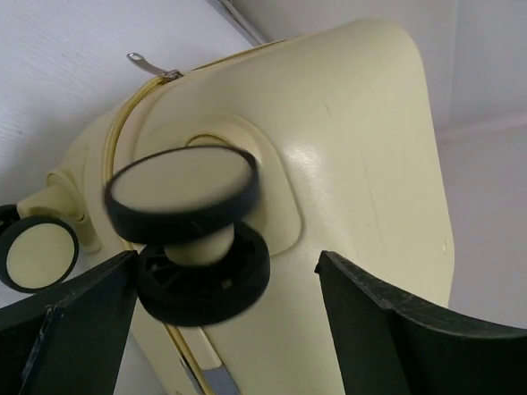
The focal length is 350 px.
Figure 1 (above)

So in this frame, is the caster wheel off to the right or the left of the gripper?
Left.
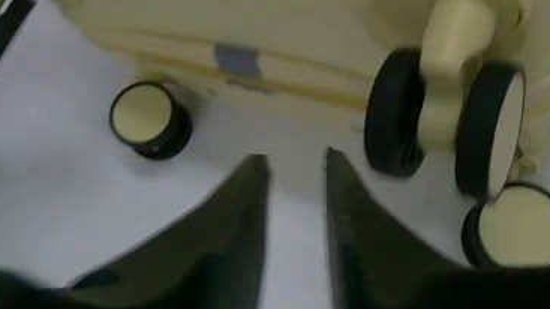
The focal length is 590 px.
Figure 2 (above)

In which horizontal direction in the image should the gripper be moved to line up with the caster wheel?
Right.
